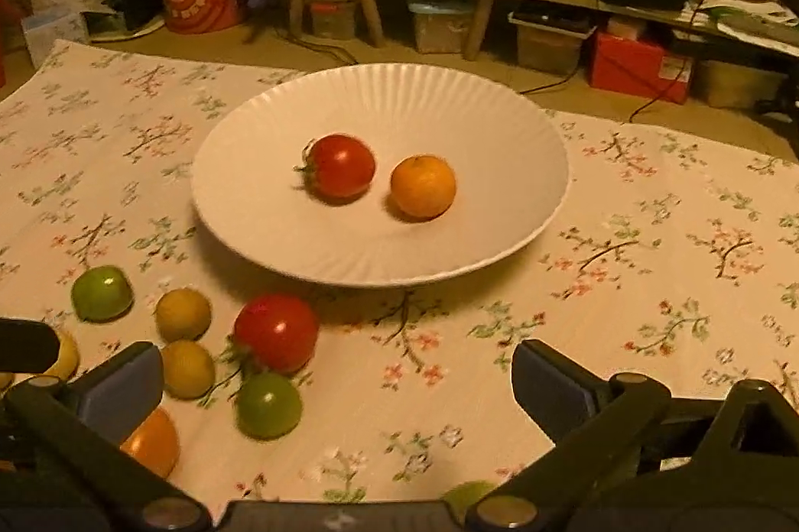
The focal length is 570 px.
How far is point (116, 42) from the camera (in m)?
1.511
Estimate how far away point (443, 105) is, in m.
0.375
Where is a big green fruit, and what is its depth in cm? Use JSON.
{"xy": [102, 293], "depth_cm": 27.6}
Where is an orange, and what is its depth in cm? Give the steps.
Location: (423, 186)
Opposite edges: (419, 222), (427, 154)
Size in the image = √((427 - 419)² + (222 - 154)²) = 68 px
Physical size ≈ 3.8 cm
Distance from the camera = focal length × physical size / size in the image = 570 × 3.8 / 68 = 31.9 cm
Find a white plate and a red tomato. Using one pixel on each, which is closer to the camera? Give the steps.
White plate: at (266, 124), depth ≈ 36.7 cm
Red tomato: at (340, 167), depth ≈ 32.4 cm
Depths: 32.4 < 36.7
Closer: red tomato
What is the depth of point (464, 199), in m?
0.322
